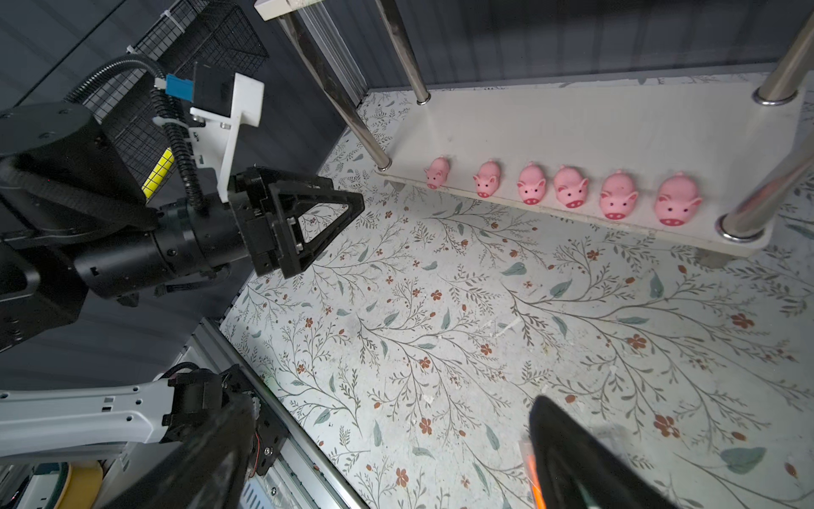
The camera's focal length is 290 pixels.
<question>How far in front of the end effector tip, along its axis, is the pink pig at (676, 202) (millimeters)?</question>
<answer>approx. 203 millimeters</answer>
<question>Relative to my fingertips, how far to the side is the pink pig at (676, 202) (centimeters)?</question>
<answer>right by 28.2 centimeters</answer>
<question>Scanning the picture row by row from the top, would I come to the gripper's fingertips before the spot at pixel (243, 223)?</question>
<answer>no</answer>
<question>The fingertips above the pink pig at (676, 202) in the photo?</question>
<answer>no</answer>
